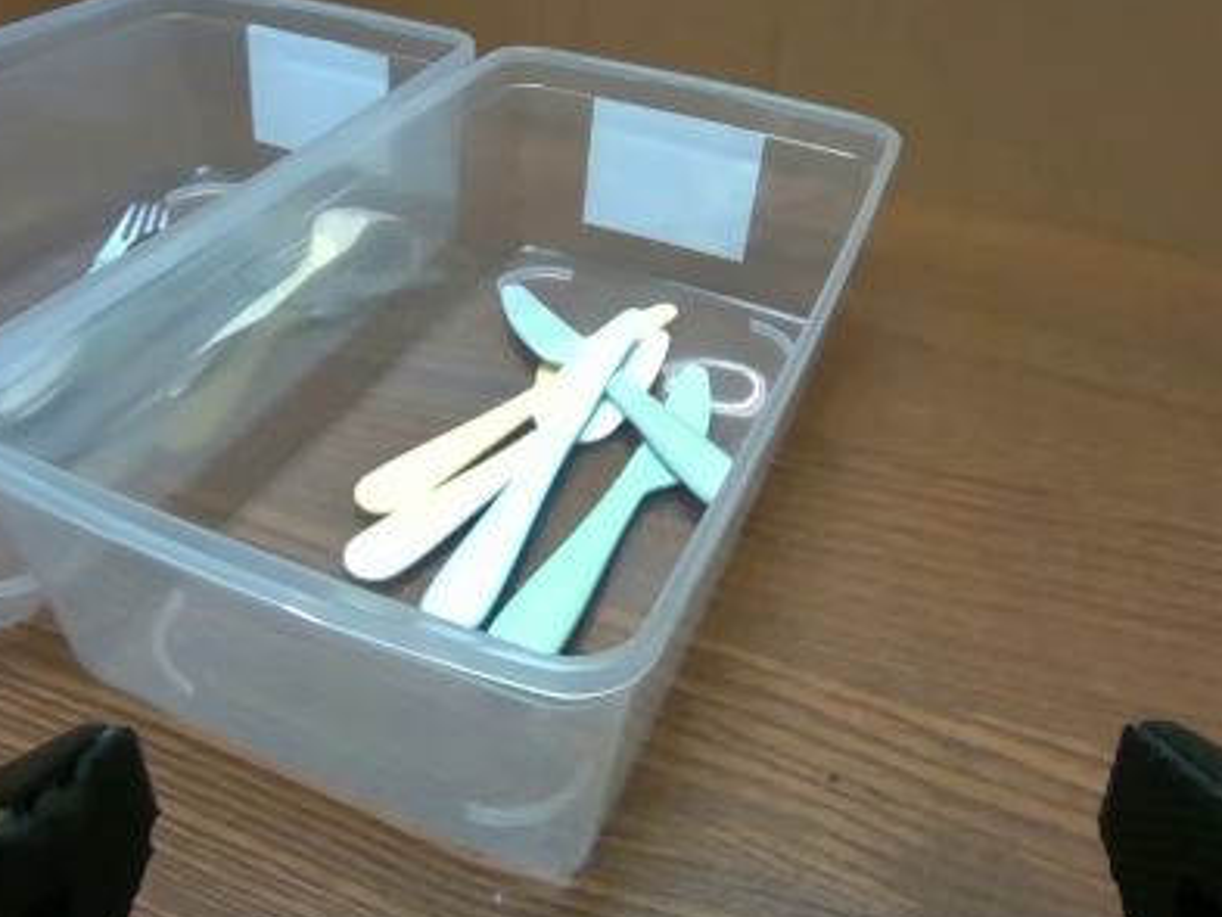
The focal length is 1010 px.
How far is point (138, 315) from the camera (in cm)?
29.2
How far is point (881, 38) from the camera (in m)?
0.56
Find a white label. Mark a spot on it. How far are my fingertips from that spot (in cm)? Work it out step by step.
Where the fingertips would meet: pixel (613, 768), depth ≈ 9.5 cm
White label: pixel (676, 166), depth ≈ 46.1 cm
Forward = object depth - fingertip depth = 46.1 - 9.5 = 36.6 cm
Right of the fingertips ≈ 2.8 cm
Down from the fingertips ≈ -14.1 cm
Distance = √(forward² + right² + down²) = √(36.6² + 2.8² + (-14.1)²) = 39.3 cm
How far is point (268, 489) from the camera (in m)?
0.36
